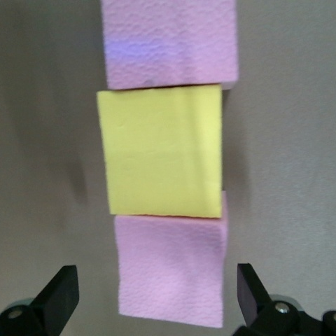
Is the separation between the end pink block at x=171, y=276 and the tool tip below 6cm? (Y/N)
Y
